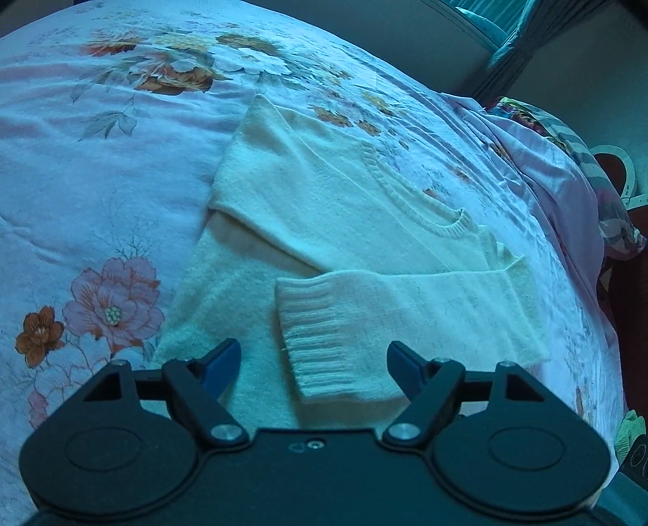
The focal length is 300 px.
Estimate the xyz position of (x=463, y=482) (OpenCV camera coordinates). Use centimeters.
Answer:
(2.8, 3.9, 4.1)

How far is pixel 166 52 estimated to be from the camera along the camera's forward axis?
29.1cm

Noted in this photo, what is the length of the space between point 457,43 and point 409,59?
33.1 centimetres

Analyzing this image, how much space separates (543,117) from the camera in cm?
77.1

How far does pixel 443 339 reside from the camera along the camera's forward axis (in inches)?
8.71

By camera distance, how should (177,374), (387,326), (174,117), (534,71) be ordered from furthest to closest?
(534,71) > (174,117) > (387,326) > (177,374)

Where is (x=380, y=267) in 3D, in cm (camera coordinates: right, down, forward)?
(5.0, -0.5, 23.4)

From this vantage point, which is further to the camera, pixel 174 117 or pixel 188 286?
pixel 174 117

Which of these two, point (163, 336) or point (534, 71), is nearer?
point (163, 336)

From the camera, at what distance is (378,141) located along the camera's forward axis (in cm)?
37.5

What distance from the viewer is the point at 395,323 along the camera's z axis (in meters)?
0.205

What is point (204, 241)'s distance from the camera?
175 mm

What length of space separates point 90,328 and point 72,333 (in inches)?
0.45

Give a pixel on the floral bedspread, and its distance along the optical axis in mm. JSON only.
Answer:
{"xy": [101, 170], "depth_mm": 173}

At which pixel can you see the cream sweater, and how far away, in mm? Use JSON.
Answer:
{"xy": [324, 211], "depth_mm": 240}

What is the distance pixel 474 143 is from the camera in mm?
687

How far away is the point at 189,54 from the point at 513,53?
1.823 metres

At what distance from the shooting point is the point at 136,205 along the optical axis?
0.174 m

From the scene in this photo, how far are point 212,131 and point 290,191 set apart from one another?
10.5 cm
